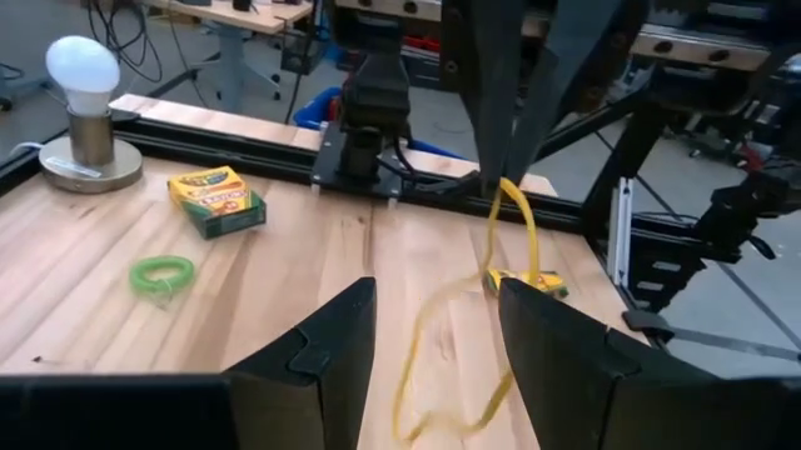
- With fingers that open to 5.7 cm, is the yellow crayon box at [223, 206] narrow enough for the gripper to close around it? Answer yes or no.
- No
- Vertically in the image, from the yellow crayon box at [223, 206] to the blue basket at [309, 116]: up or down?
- Up
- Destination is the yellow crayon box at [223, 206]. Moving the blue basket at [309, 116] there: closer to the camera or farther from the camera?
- Closer
